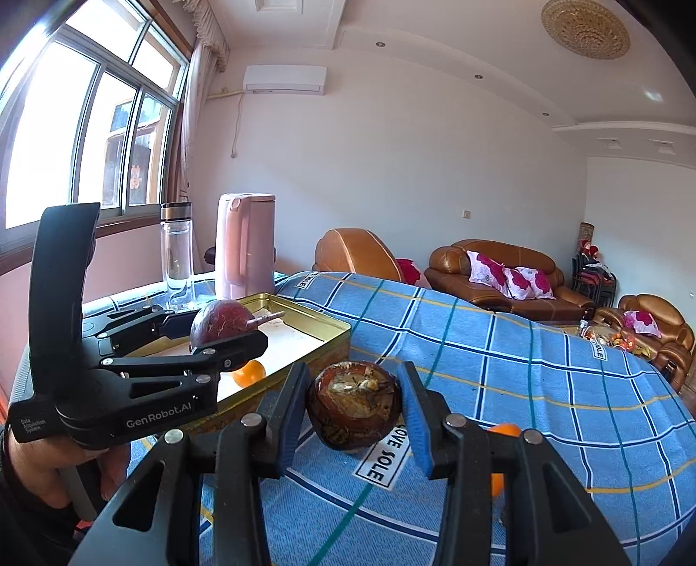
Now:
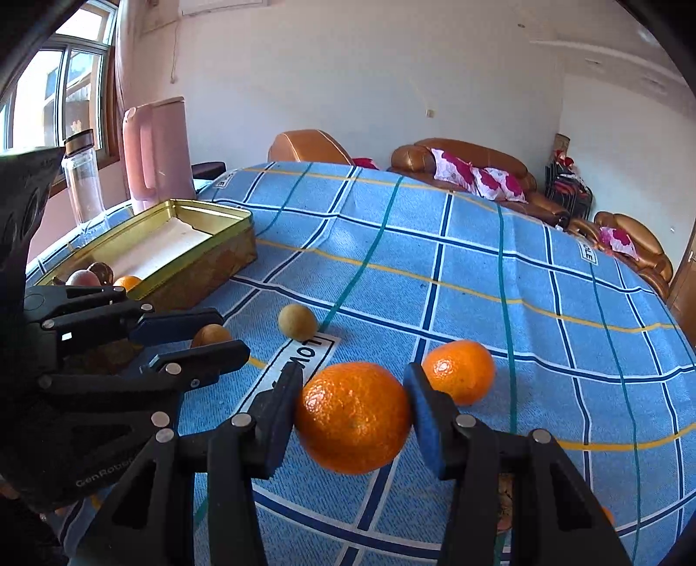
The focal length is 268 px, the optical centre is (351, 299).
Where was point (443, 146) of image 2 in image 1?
[477, 248]
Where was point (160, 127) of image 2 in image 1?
[255, 221]
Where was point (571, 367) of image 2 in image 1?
[579, 440]
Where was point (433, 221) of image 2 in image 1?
[481, 338]
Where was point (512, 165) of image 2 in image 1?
[541, 262]
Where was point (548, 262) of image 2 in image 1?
[566, 365]
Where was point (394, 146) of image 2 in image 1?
[432, 248]
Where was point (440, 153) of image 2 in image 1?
[475, 254]
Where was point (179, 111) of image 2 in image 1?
[271, 209]
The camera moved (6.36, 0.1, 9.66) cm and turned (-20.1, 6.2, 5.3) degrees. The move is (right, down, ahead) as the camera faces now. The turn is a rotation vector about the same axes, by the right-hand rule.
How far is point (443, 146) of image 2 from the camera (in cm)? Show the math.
In image 1: (477, 248)
Lens distortion: too large to triangulate
Depth by eye: about 228.7 cm
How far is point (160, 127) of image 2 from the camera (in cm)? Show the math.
In image 1: (255, 221)
Lens distortion: too large to triangulate
Depth by eye: about 28.5 cm
